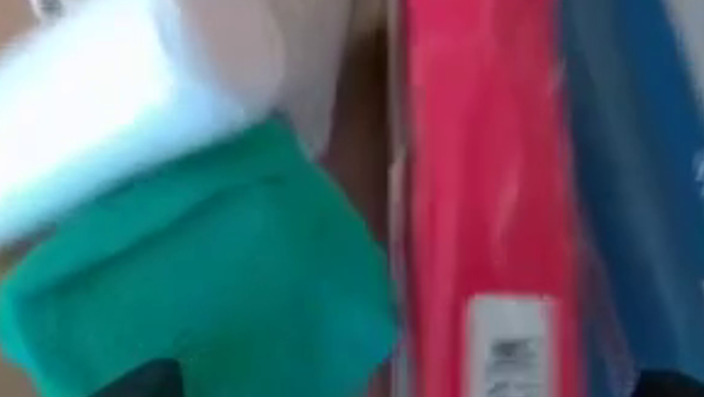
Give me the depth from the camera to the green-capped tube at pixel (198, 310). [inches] About 4.4 inches.
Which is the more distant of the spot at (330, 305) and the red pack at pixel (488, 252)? The spot at (330, 305).
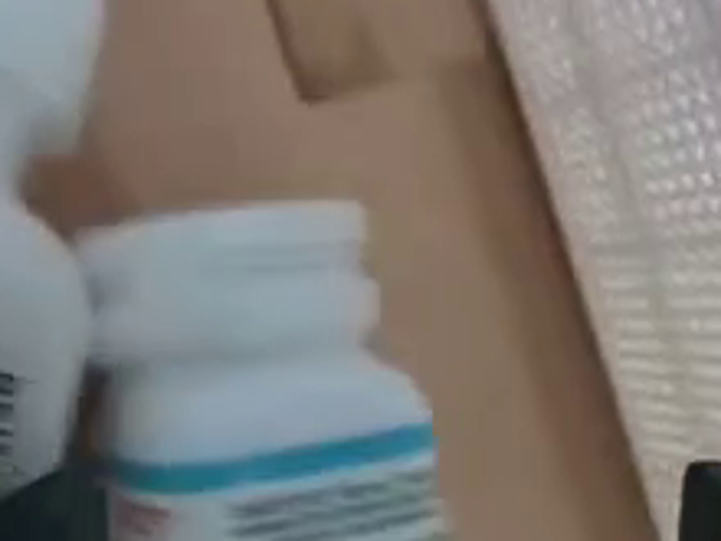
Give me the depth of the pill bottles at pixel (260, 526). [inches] About 4.5 inches.
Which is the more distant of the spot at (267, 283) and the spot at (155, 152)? The spot at (155, 152).
